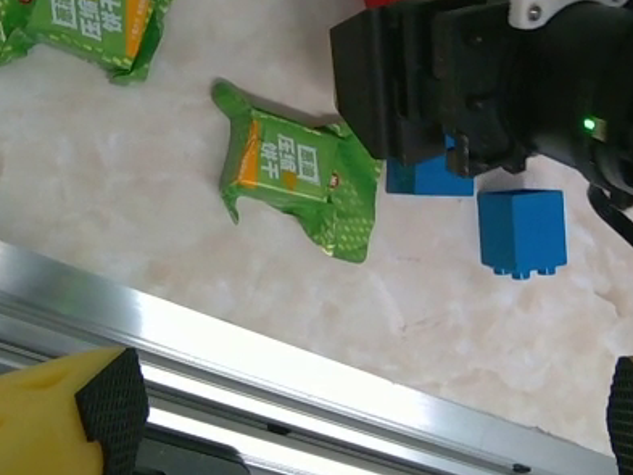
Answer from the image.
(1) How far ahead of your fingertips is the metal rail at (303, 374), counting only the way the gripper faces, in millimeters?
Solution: 154mm
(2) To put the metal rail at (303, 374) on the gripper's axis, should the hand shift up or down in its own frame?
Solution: down
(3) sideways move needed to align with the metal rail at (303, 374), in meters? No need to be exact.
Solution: 0.03m left
